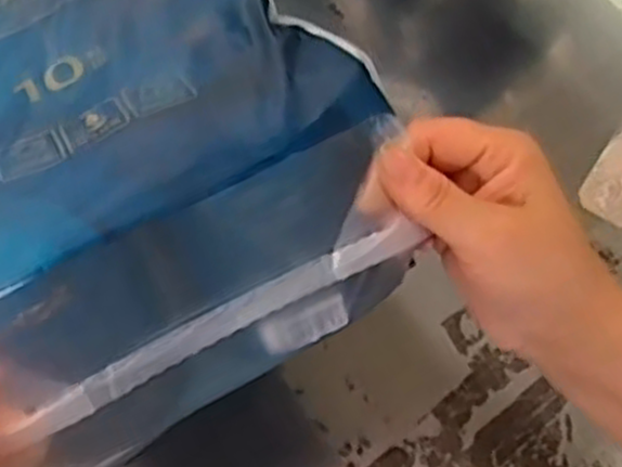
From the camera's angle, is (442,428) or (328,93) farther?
(442,428)

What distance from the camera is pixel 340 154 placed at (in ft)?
1.081

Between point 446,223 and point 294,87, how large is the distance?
0.081 metres

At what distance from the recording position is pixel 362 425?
24.67 inches

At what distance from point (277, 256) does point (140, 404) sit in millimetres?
90

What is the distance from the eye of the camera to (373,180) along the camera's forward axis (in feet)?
1.082

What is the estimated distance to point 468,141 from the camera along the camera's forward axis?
33.6cm

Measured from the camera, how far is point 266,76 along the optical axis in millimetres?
349

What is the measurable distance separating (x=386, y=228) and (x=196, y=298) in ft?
0.282

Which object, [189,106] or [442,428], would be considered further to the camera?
[442,428]

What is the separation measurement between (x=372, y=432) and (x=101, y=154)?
1.187ft

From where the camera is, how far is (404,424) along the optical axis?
627mm

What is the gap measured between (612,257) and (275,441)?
0.310m

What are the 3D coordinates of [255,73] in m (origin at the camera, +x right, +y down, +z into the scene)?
(-0.023, -0.067, 0.354)

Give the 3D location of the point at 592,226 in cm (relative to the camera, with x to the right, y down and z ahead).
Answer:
(23.0, -0.6, 70.4)

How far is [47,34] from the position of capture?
0.448 meters

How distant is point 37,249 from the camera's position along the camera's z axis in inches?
11.89

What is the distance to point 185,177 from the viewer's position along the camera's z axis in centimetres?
31.4

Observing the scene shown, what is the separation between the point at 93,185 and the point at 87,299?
0.043m

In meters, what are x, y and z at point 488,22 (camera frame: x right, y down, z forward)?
(0.189, -0.226, 0.912)
